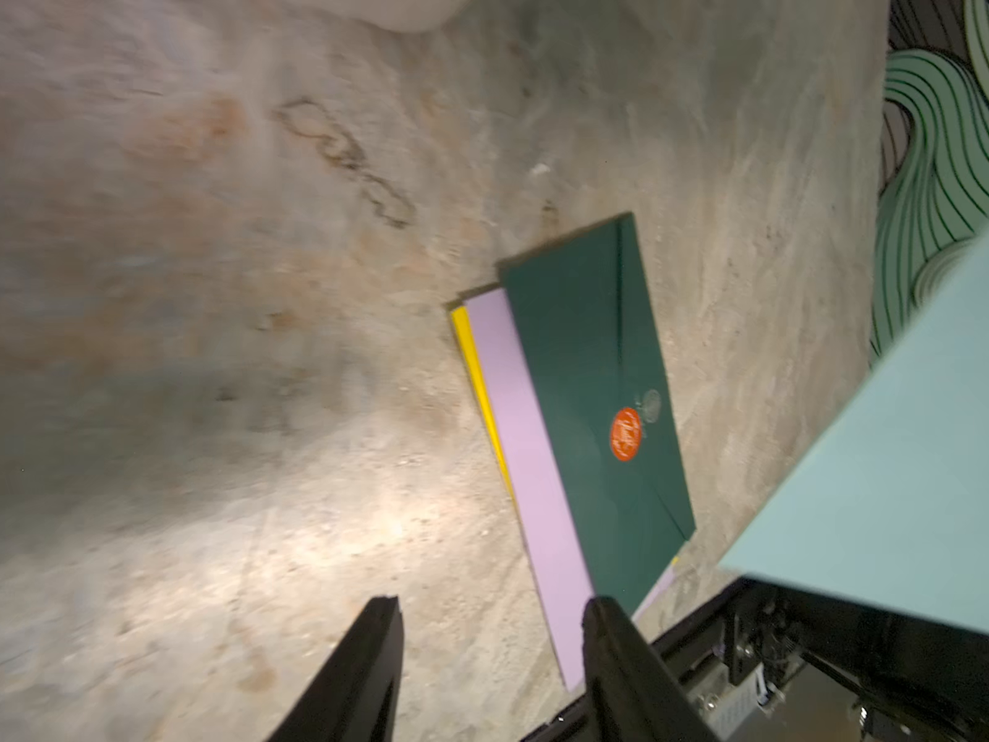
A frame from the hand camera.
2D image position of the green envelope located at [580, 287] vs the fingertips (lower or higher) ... Higher.
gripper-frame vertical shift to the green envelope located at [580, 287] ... Up 2.6 cm.
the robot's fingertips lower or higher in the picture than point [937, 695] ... Higher.
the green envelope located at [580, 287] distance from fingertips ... 17.4 cm.
